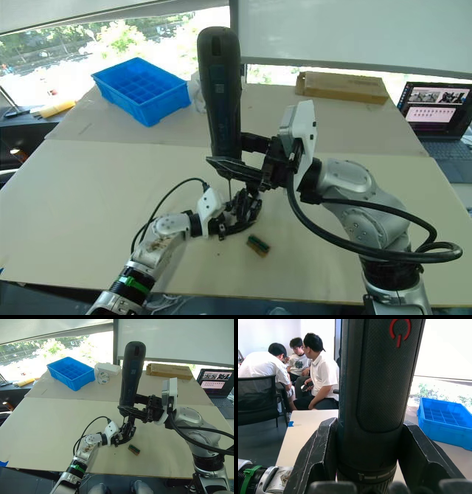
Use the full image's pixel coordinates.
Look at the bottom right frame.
1. delta depth the spot at pixel [271, 484] vs the spot at pixel [368, 388], in cm? Round it.
18
2. Tell me the distance from the camera to the electric screwdriver at [377, 384]. Report lengths in cm. Round it.
6
3. Tell me if the spot at pixel [279, 363] is beyond 310cm from the camera. (yes/no)
No.
4. What's the depth of the spot at pixel [341, 362] in this frame, in cm? Round it.
6
5. Say which is more distant from the camera: the spot at pixel [430, 404] or the spot at pixel [397, 391].
spot at pixel [430, 404]
6. What's the depth to the spot at pixel [442, 453], in cm? Round it.
6
